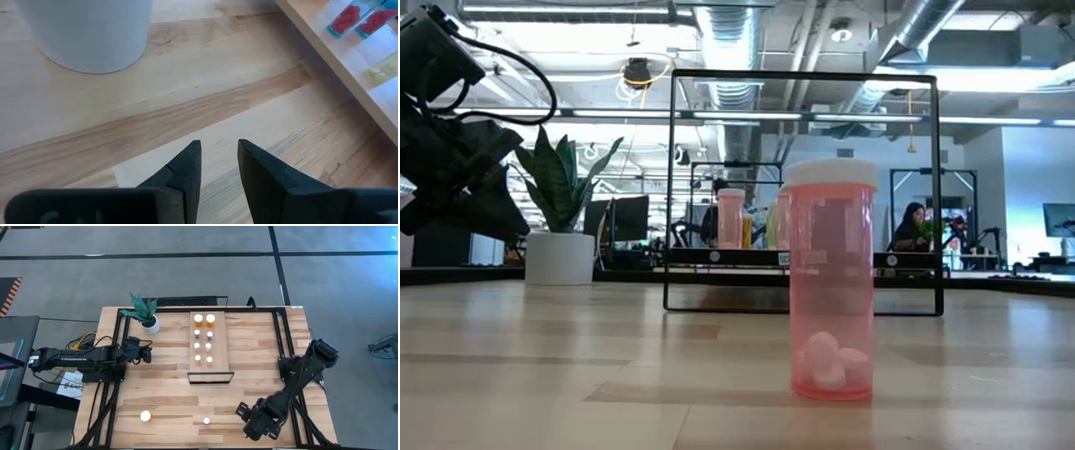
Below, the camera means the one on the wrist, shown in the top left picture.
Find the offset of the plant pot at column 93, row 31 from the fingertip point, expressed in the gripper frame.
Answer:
left: 0.079 m, up: 0.061 m, forward: 0.042 m
